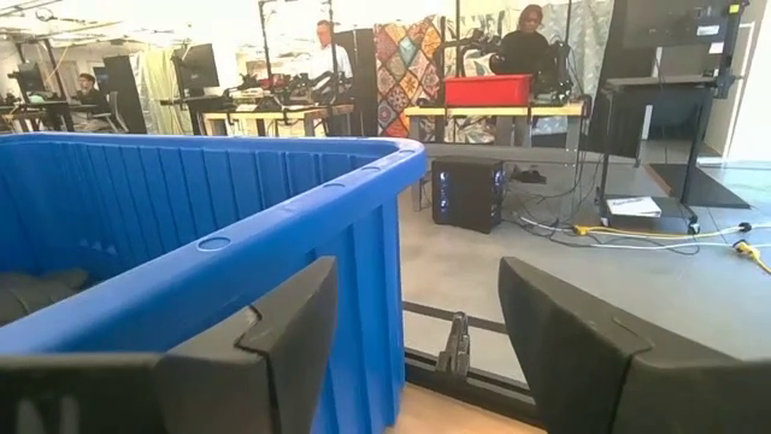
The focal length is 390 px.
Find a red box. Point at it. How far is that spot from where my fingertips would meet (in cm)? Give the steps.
Where the fingertips would meet: pixel (420, 281), depth ≈ 10.9 cm
Red box: pixel (494, 91), depth ≈ 265.9 cm
Forward = object depth - fingertip depth = 265.9 - 10.9 = 255.0 cm
Right of the fingertips ≈ 75.7 cm
Down from the fingertips ≈ -87.6 cm
Straight-line distance = √(forward² + right² + down²) = √(255.0² + 75.7² + (-87.6)²) = 280.1 cm
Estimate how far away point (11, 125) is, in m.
4.320
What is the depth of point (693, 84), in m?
2.247
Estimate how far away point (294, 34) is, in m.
3.728
